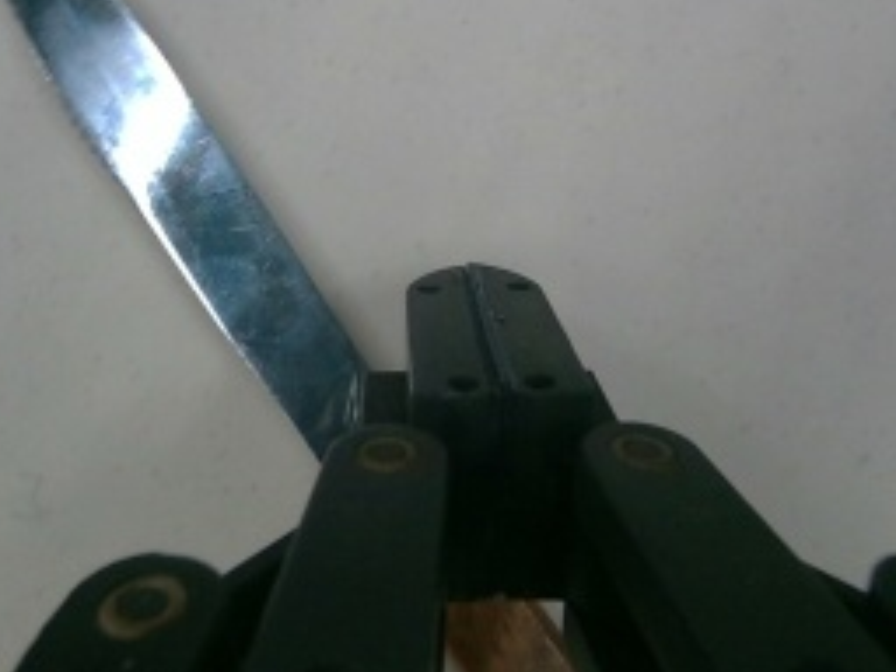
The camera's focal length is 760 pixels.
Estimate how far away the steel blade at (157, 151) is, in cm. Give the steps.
True size ≈ 1.5 cm
Edges: (119, 179), (202, 120)
Size in the image = √((202 - 119)² + (179 - 120)²) = 102 px
Depth = focal length · true size / size in the image = 760 · 1.5 / 102 = 11.2 cm
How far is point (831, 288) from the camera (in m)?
0.12
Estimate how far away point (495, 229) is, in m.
0.12
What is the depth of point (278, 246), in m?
0.11
